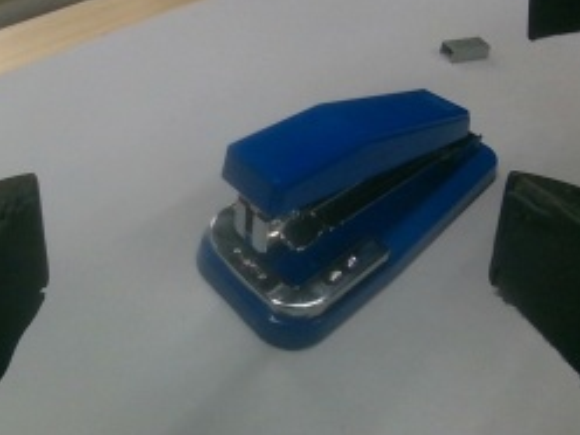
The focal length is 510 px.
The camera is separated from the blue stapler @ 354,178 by 0.162 meters.
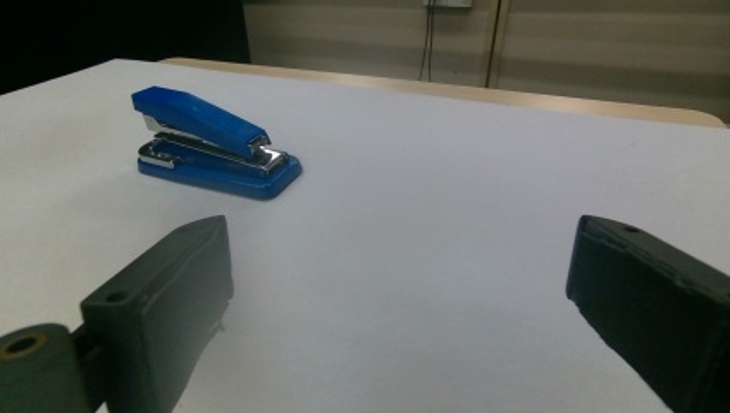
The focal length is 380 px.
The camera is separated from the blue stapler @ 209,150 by 0.276 meters.
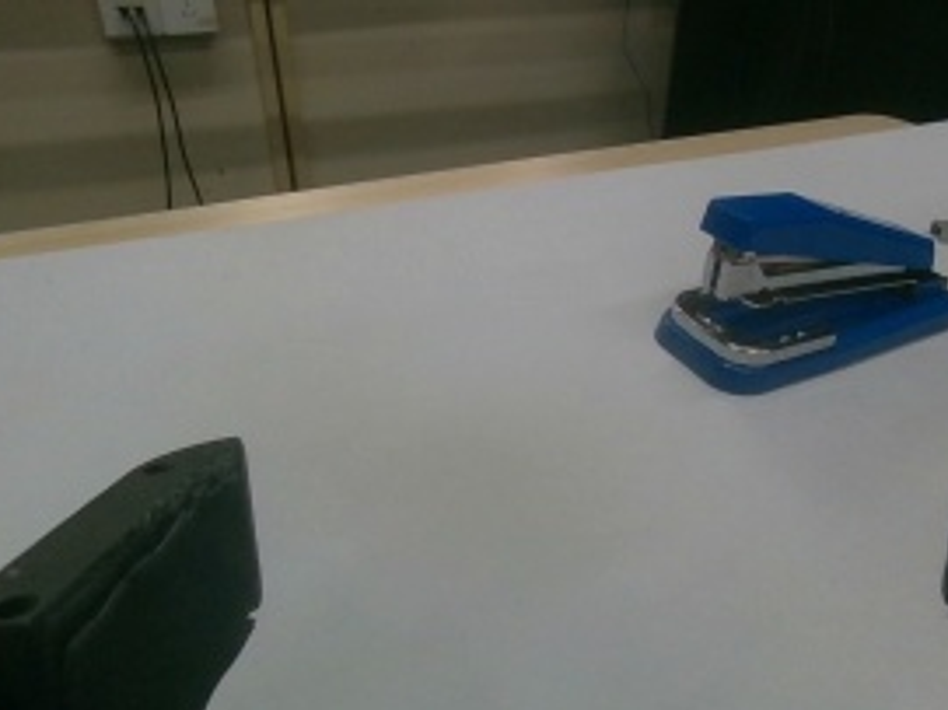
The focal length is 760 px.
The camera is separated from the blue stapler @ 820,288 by 0.295 meters.
